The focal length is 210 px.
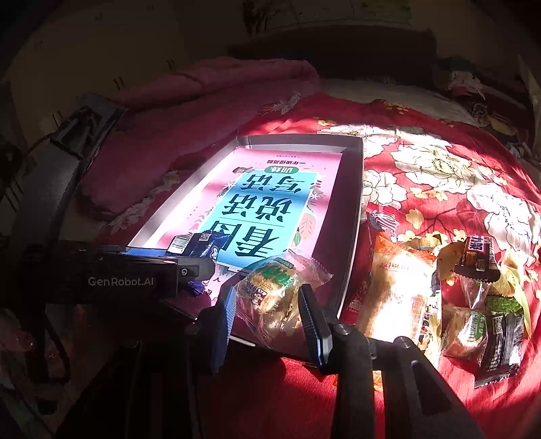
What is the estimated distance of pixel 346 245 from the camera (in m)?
0.173

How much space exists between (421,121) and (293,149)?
377mm

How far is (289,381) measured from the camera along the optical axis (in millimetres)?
111

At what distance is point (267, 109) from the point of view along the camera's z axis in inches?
19.89

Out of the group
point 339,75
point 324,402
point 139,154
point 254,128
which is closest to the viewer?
point 324,402

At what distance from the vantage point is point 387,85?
92.8 cm

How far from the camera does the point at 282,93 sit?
1.925 feet

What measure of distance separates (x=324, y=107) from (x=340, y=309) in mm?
550

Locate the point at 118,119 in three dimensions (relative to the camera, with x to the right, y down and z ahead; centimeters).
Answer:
(-8.2, -6.5, 7.9)

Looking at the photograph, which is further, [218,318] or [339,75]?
[339,75]

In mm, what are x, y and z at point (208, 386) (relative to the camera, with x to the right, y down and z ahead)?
(-42, 107, 116)

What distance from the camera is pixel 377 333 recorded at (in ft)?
0.309

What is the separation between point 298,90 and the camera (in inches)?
24.87

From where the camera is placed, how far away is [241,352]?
0.428ft

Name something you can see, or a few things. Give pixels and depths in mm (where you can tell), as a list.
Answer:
- brown packet (477, 260)
- clear-wrapped pastry (271, 290)
- red floral bedspread (440, 162)
- blue packet (195, 245): 177 mm

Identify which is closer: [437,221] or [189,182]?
[437,221]

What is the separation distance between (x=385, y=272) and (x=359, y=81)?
5.459 feet

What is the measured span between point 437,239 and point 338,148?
208mm
